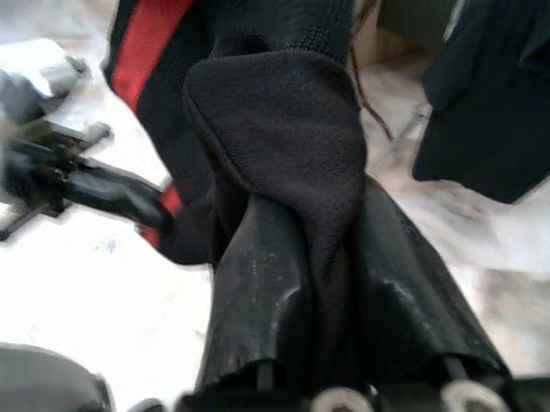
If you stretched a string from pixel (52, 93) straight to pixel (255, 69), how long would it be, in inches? about 8.0 inches
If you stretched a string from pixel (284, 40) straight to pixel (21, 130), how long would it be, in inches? about 8.7 inches
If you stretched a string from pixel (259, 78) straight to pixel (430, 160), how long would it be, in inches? about 34.9 inches
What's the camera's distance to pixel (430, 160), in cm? about 86.7 centimetres
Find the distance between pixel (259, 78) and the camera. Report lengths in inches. about 3.0 inches
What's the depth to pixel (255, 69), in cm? about 7.6 centimetres
